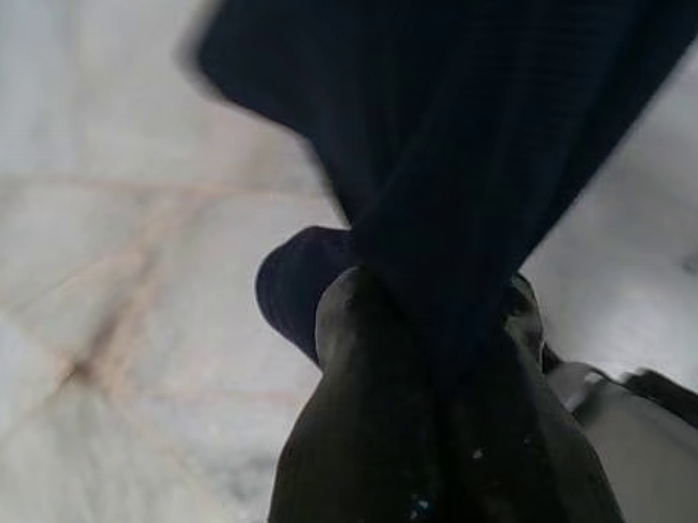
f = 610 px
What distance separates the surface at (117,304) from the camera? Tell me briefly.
Relative to the camera, the surface at (117,304) sits at a depth of 669 millimetres.
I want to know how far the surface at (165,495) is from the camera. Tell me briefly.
Seen from the camera, the surface at (165,495) lies at a depth of 659 millimetres.
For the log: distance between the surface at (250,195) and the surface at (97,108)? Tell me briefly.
The distance from the surface at (250,195) to the surface at (97,108) is 208 millimetres.
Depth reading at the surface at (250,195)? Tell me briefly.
From the lens, the surface at (250,195) is about 661 millimetres away.
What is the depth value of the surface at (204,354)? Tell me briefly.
From the viewpoint of this photo, the surface at (204,354) is 666 millimetres away.
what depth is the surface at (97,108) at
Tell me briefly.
Seen from the camera, the surface at (97,108) lies at a depth of 697 millimetres.
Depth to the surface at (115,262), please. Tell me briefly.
The surface at (115,262) appears at a camera distance of 671 millimetres.
